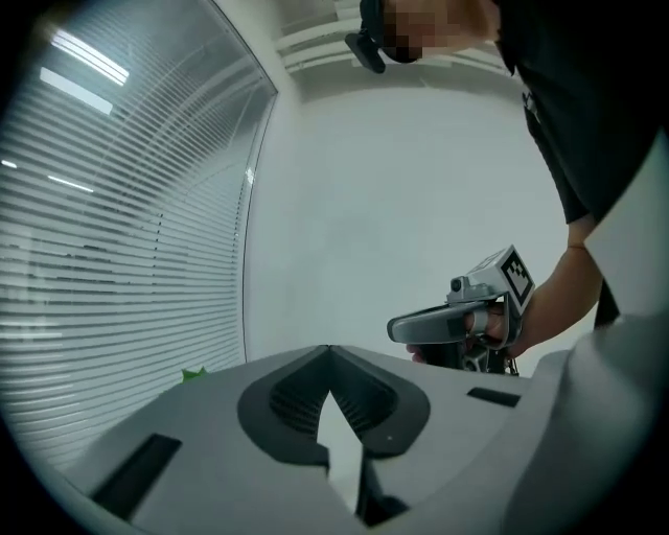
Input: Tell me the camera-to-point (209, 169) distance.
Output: 43.4cm.
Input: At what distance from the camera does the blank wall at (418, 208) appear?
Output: 64.6cm.
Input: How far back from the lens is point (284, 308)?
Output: 63.0cm.
